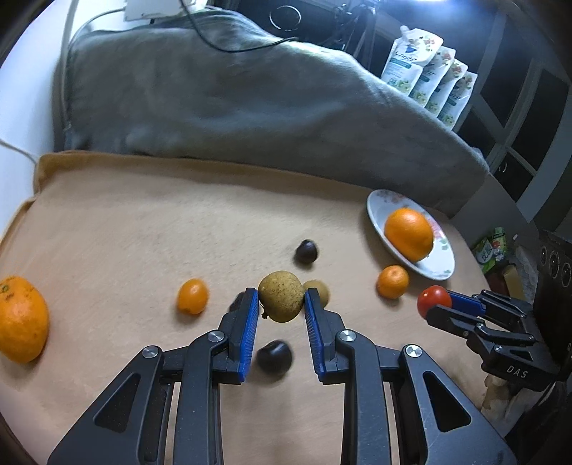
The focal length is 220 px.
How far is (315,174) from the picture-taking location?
30.3 cm

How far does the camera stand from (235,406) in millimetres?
117

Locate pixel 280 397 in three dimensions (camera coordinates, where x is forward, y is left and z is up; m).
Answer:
(0.130, 0.001, -0.116)

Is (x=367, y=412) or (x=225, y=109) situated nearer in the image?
(x=367, y=412)

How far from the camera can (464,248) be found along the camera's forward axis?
1.251 ft

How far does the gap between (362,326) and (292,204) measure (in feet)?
0.554

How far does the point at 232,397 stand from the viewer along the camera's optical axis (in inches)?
4.77

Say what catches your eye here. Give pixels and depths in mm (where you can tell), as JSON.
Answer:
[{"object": "beige cloth", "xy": [126, 232], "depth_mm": 179}, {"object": "large orange", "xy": [21, 318]}, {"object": "speckled tan-green fruit", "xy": [280, 295], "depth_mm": 116}, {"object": "flowered plate", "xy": [379, 215]}, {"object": "grey blanket", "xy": [250, 100], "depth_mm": 215}, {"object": "mandarin", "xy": [393, 282], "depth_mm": 210}]

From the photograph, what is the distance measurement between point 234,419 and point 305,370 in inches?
2.68

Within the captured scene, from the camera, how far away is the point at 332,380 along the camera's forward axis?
0.067m

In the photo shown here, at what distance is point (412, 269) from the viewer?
25.1cm

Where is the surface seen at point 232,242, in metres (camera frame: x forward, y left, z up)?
(0.215, 0.049, -0.005)

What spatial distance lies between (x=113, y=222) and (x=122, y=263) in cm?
5.6

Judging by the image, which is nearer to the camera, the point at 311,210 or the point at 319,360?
the point at 319,360

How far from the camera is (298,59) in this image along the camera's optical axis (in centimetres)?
19.2

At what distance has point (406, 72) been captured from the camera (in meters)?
0.333

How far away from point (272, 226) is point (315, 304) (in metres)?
0.150
